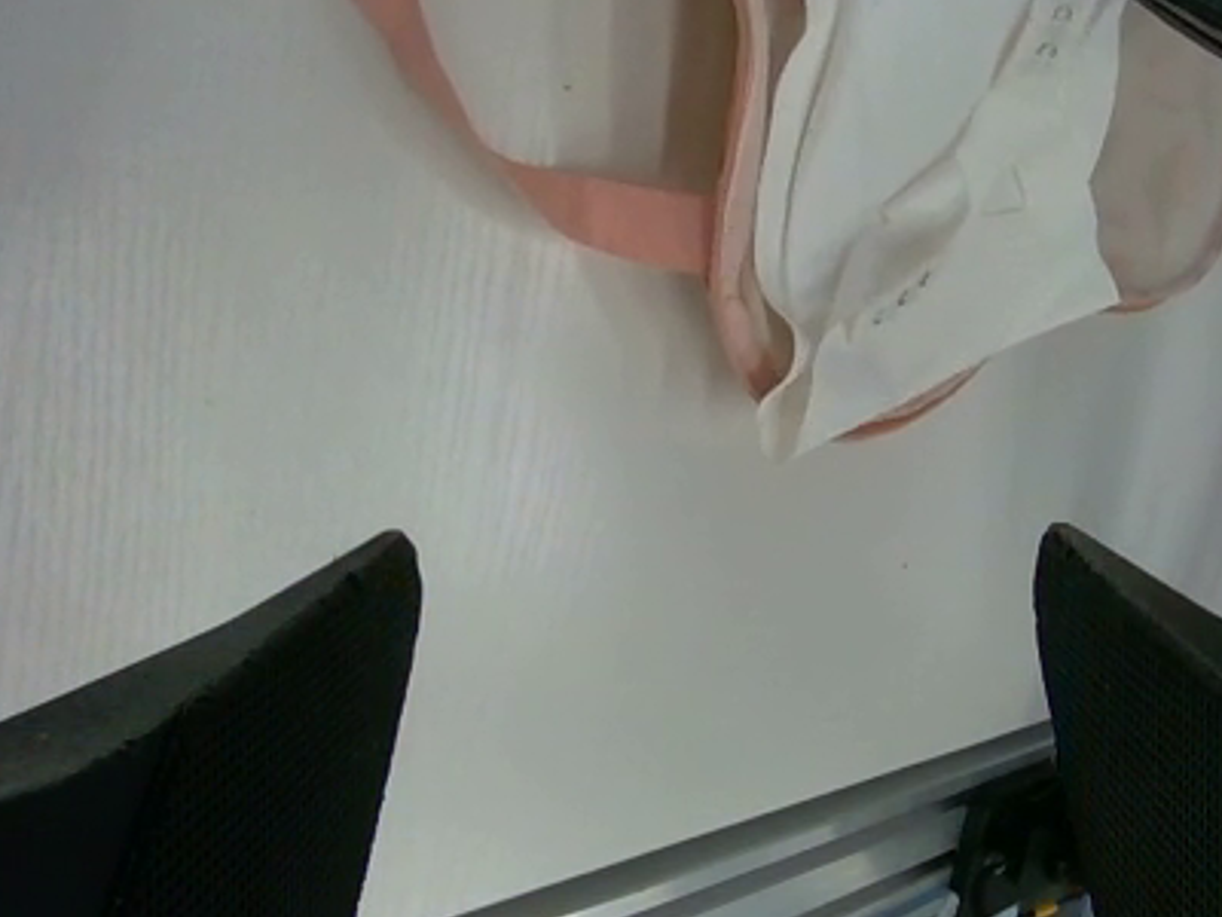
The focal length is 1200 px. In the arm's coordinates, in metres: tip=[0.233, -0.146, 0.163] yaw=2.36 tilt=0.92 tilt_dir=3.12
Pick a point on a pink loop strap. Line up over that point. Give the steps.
Pink loop strap: at (606, 209)
Going straight down, the gripper lands at: (228, 341)
Gap right in the picture ≈ 0.094 m
Gap up in the picture ≈ 0.020 m
Picture right, in the arm's axes = (cos(yaw), sin(yaw)) = (cos(2.36), sin(2.36)) = (-0.710, 0.704)
Picture up, in the arm's axes = (-sin(yaw), cos(yaw)) = (-0.704, -0.710)
Move = gap right × picture right + gap up × picture up = 0.094 × (-0.710, 0.704) + 0.020 × (-0.704, -0.710) = (-0.081, 0.052) m
Target = tip + move = (0.233, -0.146) + (-0.081, 0.052) = (0.152, -0.094) m
Distance to move = √((-0.081)² + 0.052²) = 0.096 m
Lined up before the move (within 0.02 m)? 0.096 ≥ 0.02, so no
